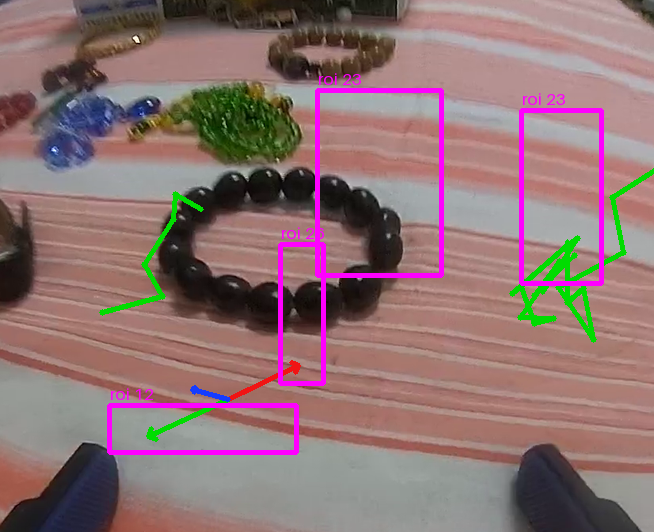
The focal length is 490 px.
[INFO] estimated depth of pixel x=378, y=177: 19 cm
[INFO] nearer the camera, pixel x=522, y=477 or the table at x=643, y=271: pixel x=522, y=477
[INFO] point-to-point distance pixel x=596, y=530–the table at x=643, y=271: 12 cm
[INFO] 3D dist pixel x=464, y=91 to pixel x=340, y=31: 10 cm
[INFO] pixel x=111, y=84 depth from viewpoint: 27 cm
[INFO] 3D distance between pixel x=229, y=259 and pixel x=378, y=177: 7 cm
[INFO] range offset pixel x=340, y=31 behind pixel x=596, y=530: 22 cm
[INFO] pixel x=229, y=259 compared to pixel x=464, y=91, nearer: pixel x=229, y=259
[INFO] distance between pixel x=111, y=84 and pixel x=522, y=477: 30 cm
